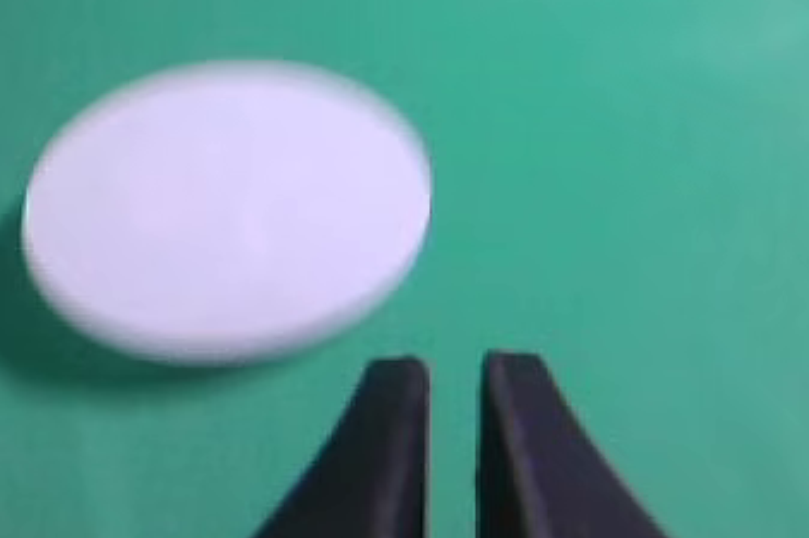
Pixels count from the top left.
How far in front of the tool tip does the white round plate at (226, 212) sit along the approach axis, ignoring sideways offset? 21.5 centimeters in the pointing direction.
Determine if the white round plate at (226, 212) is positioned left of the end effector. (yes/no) yes
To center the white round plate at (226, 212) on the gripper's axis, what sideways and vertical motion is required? You'd move 6.6 centimeters left and 7.4 centimeters down.
